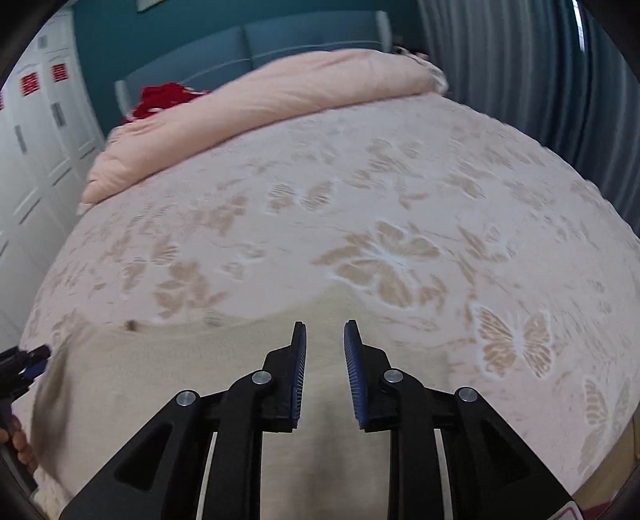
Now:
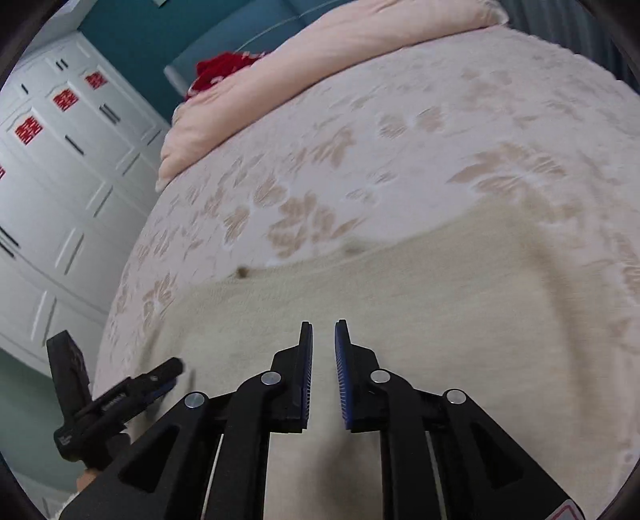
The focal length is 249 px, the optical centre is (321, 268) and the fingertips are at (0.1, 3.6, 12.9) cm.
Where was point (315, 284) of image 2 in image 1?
[183, 347]
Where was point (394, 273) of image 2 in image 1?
[242, 348]
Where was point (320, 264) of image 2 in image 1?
[190, 330]
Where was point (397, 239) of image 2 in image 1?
[250, 317]
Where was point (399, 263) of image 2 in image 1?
[246, 340]
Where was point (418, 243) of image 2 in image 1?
[265, 324]
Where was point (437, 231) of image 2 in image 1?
[284, 314]
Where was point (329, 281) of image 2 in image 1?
[193, 347]
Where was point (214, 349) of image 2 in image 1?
[105, 389]
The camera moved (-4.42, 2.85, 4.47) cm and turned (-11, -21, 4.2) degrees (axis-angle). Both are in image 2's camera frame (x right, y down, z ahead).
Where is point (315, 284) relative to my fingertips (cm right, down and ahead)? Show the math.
Match in image 1: (183, 347)
Lens distortion: too large to triangulate
Depth by eye: about 23.0 cm
Right of the camera = (x - centre x) * depth / focal length = (315 - 321) * 23.0 / 249 = -0.6 cm
Down from the camera = (y - centre y) * depth / focal length = (284 - 268) * 23.0 / 249 = 1.5 cm
From the fingertips = (right, down, depth) - fingertips = (-0.6, 1.5, 23.0) - (0.1, 3.6, 12.9) = (-0.7, -2.1, 10.1) cm
Would the fingertips close on that exact spot? no
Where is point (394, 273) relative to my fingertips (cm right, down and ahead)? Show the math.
Match in image 1: (242, 348)
Lens distortion: too large to triangulate
Depth by eye: about 19.7 cm
Right of the camera: about 6.0 cm
Down from the camera: about 0.3 cm
From the fingertips = (right, down, depth) - fingertips = (6.0, 0.3, 19.7) - (0.1, 3.6, 12.9) = (5.9, -3.3, 6.8) cm
Would the fingertips close on that exact spot? no
